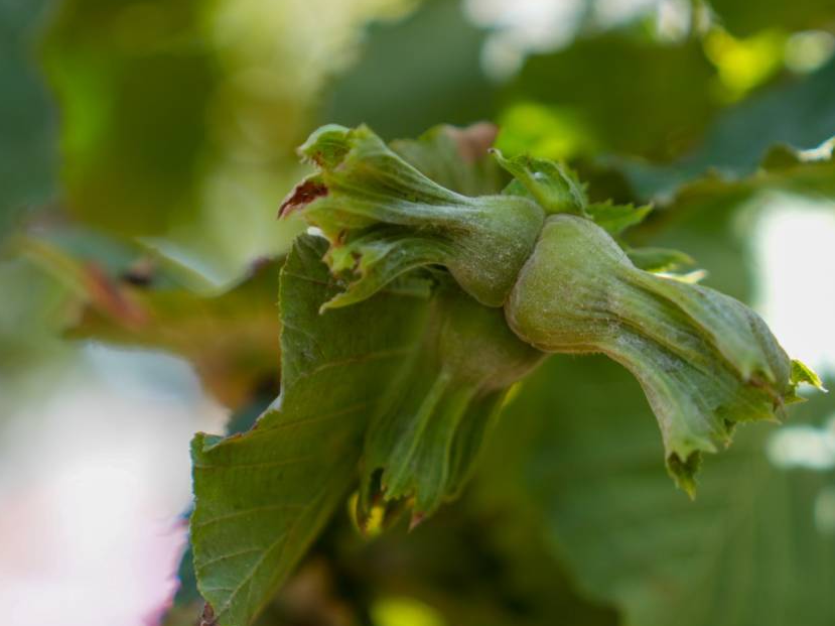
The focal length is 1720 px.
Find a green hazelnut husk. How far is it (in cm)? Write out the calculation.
Position in the image: (654, 338)
Endpoints: (531, 258), (779, 417)
Size in pixels = √((779 − 531)² + (417 − 258)²) = 295 px
Actual size ≈ 4.1 cm
Distance from the camera = focal length × actual size / size in pixels = 1720 × 4.1 / 295 = 23.9 cm
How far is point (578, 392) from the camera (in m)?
0.401
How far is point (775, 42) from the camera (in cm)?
45.3
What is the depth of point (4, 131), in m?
0.409
